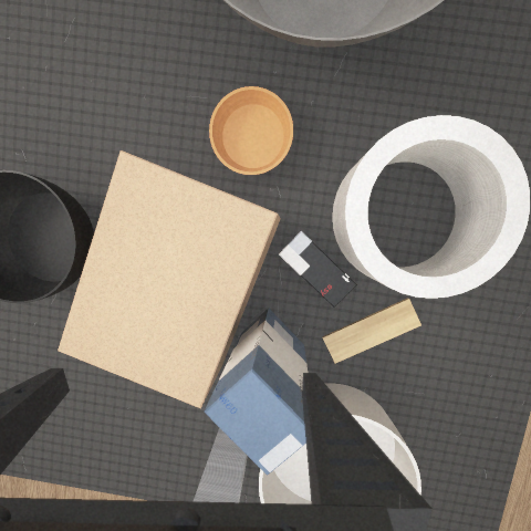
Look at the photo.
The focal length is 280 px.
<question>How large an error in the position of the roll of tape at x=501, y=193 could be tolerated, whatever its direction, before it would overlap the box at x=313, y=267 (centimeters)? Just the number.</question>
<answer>0.8</answer>
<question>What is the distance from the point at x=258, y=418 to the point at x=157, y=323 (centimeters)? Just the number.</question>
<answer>8.2</answer>
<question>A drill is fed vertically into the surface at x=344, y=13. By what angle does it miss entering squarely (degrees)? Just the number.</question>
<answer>0</answer>
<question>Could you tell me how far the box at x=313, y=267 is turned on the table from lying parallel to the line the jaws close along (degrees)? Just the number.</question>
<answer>43</answer>
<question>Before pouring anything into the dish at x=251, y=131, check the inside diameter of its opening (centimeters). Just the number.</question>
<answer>5.3</answer>
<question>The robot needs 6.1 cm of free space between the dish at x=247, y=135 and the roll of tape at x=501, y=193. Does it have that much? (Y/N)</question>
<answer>N.</answer>
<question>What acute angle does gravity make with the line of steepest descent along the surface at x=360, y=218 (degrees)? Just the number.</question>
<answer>90</answer>
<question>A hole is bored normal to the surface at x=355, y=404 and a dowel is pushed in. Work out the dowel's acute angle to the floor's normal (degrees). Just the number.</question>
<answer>88</answer>
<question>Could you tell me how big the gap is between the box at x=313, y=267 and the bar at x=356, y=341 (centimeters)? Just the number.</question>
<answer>2.0</answer>
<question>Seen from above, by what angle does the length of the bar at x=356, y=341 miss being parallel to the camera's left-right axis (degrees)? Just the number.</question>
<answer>27</answer>
